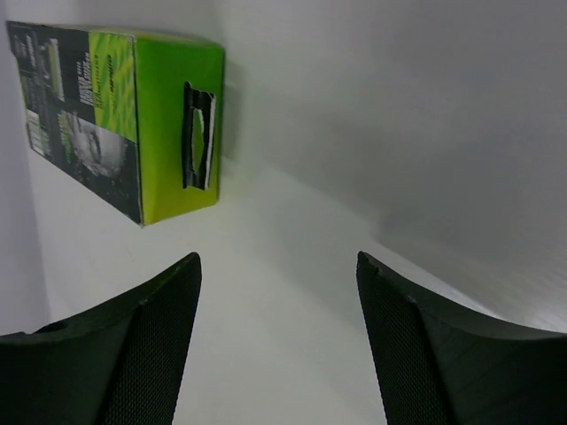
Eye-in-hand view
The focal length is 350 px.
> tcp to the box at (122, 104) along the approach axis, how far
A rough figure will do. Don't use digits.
Seven centimetres
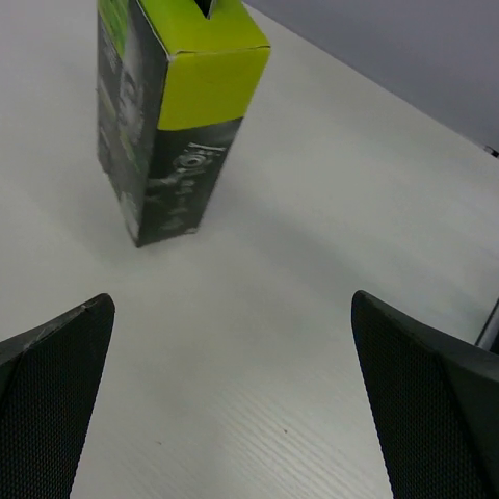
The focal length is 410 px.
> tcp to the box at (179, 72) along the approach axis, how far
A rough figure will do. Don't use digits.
Thirteen centimetres
